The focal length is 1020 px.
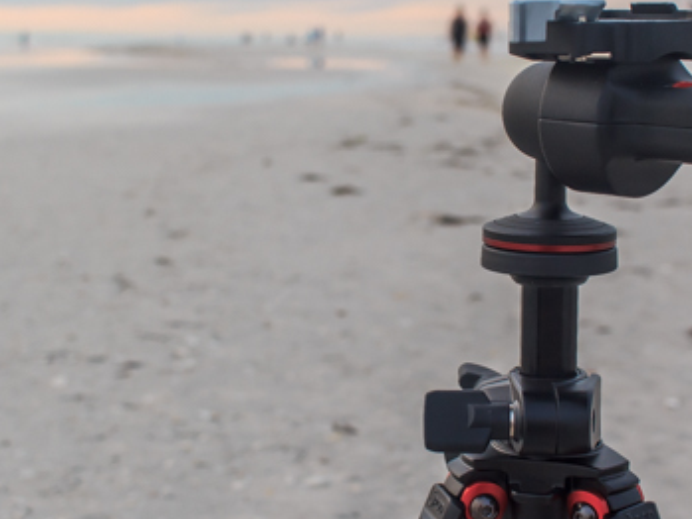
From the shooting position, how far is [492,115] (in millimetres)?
12147

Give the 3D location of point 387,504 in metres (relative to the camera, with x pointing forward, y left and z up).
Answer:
(3.03, -0.12, -0.72)

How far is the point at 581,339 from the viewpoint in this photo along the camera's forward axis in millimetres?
4392

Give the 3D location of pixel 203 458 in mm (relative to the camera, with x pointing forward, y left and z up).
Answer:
(3333, 461, -644)

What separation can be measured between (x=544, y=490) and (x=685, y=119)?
54 cm

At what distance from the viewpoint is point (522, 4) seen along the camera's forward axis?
1.30 meters

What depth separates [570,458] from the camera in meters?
1.35

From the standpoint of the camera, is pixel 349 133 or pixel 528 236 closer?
pixel 528 236

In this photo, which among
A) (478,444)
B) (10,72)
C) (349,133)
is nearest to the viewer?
(478,444)

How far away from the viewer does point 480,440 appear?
4.36 ft

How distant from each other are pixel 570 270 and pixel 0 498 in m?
2.33

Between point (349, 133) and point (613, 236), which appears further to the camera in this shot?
point (349, 133)

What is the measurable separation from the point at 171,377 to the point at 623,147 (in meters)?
3.05

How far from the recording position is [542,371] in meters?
1.36

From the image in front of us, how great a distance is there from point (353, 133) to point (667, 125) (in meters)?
9.01

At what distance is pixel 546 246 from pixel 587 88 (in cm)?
20

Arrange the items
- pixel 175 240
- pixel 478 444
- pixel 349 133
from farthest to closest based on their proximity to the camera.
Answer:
1. pixel 349 133
2. pixel 175 240
3. pixel 478 444

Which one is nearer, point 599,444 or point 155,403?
point 599,444

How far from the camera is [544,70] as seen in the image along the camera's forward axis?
130cm

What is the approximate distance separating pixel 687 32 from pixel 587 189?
223mm

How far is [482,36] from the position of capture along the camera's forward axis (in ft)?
109

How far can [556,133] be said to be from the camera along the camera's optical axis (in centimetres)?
124

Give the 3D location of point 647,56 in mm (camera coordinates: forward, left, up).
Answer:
(1185, -357, 241)
